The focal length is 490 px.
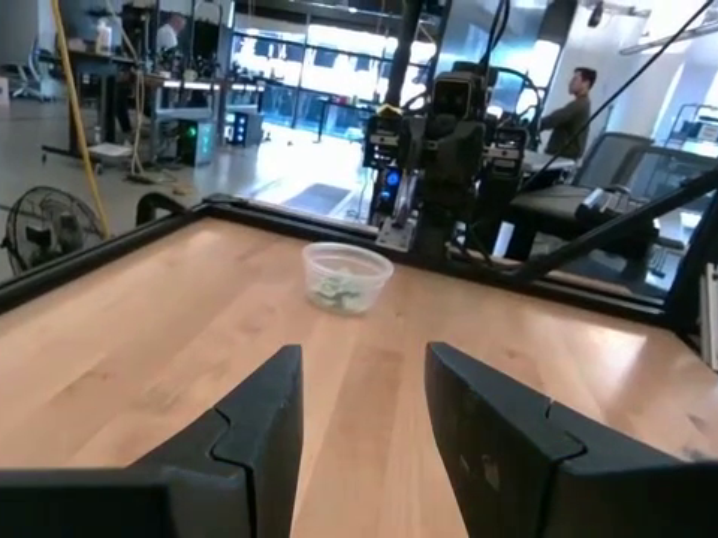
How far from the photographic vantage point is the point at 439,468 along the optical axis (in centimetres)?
34.6

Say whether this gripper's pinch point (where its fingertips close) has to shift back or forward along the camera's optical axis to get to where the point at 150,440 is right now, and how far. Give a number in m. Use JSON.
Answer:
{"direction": "forward", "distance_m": 0.196}

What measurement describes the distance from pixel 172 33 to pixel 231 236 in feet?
13.922

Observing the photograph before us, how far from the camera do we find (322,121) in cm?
472.2

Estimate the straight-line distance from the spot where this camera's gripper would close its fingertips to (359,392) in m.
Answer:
0.313

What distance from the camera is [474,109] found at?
1.939ft

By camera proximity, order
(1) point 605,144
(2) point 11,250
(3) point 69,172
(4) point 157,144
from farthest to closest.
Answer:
(4) point 157,144
(3) point 69,172
(1) point 605,144
(2) point 11,250

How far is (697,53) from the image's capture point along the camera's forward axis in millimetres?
4254

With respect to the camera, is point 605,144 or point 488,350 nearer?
point 488,350

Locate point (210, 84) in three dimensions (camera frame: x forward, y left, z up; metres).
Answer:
(4.395, 1.386, 1.715)

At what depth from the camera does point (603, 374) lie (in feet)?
1.787

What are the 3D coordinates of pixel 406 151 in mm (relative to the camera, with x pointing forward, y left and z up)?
(592, -55, 141)

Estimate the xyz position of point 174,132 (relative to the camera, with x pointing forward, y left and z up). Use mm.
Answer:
(4317, 1700, 1257)

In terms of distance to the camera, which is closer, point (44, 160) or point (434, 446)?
point (434, 446)

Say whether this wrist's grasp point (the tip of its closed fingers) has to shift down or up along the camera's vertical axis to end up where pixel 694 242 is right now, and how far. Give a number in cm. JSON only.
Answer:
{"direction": "up", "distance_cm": 5.6}

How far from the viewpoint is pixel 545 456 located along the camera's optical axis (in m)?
0.062

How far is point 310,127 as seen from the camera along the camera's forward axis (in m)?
4.824

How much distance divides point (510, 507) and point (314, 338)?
0.417 meters

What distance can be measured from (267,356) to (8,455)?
210 mm

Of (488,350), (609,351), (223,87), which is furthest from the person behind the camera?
(223,87)

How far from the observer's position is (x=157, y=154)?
4.248 meters

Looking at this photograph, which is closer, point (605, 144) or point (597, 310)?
point (597, 310)

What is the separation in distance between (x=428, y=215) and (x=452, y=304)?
0.171m

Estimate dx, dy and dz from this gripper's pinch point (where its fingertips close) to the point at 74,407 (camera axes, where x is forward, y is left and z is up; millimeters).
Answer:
(207, 198, -76)

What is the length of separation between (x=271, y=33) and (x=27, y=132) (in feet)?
8.542

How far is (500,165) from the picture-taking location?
0.590 m

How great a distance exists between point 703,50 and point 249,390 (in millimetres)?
5368
